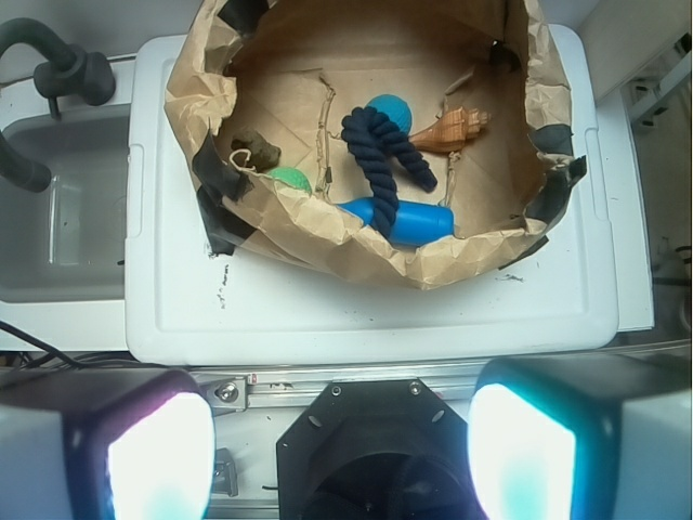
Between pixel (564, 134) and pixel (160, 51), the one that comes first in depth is pixel (564, 134).
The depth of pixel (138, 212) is 30.0 centimetres.
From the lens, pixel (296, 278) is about 29.0 centimetres away.
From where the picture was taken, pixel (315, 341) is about 28.6 centimetres away.
